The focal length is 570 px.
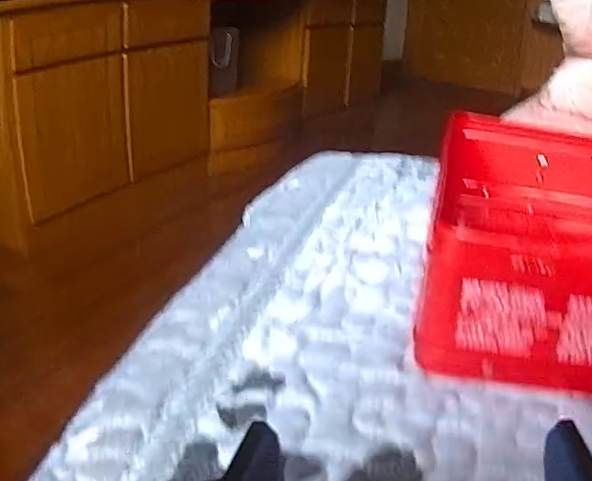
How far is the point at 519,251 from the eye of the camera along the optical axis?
199 millimetres

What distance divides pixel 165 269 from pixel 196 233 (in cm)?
21.4

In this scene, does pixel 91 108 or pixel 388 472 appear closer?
pixel 388 472

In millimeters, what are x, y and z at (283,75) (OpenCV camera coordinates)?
(-73, -725, 2432)

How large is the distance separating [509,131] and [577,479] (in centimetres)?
35.0

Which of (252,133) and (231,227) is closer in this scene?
(231,227)

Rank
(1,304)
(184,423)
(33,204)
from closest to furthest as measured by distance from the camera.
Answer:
(184,423)
(1,304)
(33,204)

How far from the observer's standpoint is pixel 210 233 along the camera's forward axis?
5.315ft

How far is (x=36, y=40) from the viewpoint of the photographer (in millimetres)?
1310

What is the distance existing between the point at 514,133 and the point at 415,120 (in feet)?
8.505

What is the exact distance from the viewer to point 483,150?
40.3cm

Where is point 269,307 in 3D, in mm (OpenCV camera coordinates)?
(-14, 33, 285)

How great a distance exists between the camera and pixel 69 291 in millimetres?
1336

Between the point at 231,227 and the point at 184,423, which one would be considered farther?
the point at 231,227

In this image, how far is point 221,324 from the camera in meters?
0.271

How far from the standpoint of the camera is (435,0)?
390.5 centimetres

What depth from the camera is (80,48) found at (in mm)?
1436

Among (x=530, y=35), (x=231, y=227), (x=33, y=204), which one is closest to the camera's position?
(x=33, y=204)

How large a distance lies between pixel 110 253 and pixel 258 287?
1.299 metres

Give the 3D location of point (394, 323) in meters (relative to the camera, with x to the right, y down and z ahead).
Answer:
(0.048, 0.040, 0.270)

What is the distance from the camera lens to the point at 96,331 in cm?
119.4

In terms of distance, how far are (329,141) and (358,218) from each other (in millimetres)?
2090

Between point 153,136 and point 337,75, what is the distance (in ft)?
3.937
